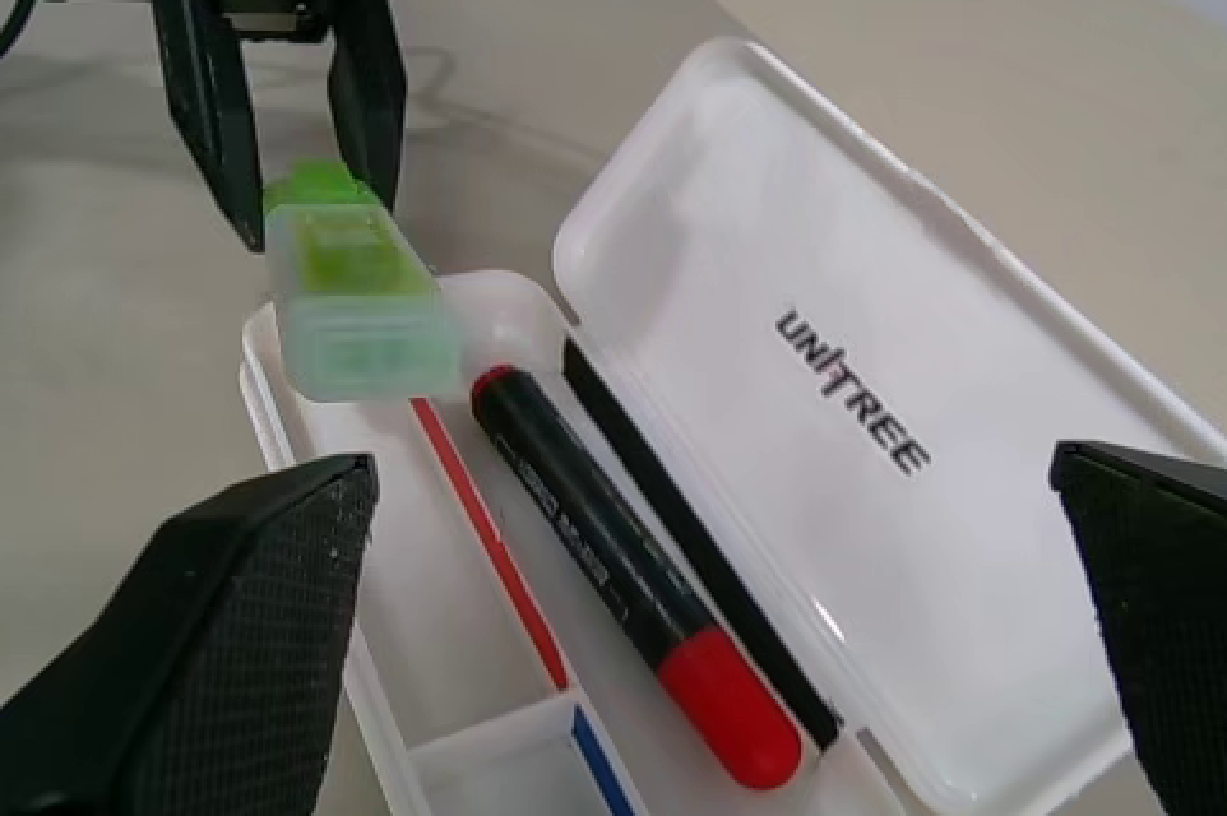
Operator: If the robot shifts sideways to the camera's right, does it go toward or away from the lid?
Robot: Toward.
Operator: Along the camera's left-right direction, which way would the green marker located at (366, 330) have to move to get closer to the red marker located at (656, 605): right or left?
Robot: Right.
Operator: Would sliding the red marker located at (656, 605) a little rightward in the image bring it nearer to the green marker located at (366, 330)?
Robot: No.
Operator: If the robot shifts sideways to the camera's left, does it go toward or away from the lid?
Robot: Away from.
